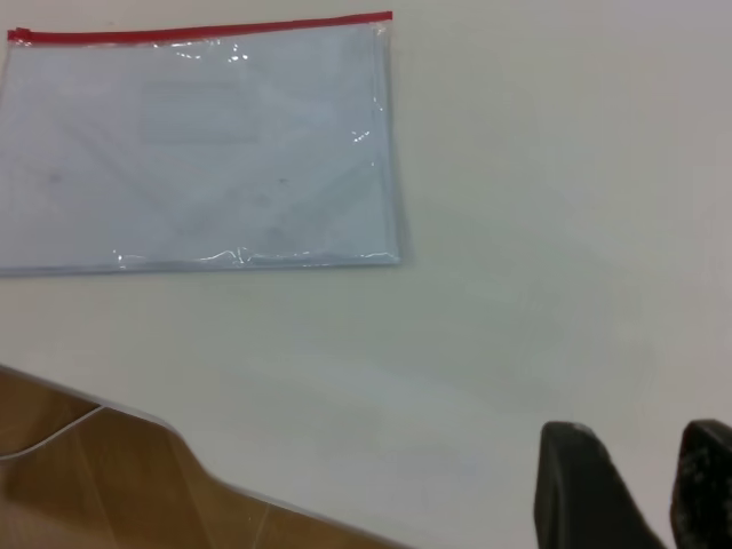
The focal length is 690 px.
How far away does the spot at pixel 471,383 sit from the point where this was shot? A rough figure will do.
It's roughly 48 centimeters from the lens.
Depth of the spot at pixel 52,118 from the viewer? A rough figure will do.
Its depth is about 56 centimeters.
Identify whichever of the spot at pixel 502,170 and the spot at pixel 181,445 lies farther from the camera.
That's the spot at pixel 502,170.
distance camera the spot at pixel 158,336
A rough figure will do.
48 centimeters.
